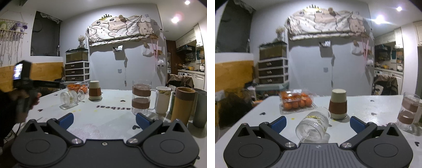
I need to know if the white mug at 162,99 is closer than 70 cm to the camera.
Yes.
I need to know which of the tall yellow-brown tumbler at 182,104 and point 91,78 is farther from the camera.
Point 91,78.
Camera distance of point 78,55? Round it.
128 cm.
What's the distance from my viewpoint to point 144,96? Round it.
32 cm.
Along the viewing direction, how far away is point 161,33? Round it.
100 cm.
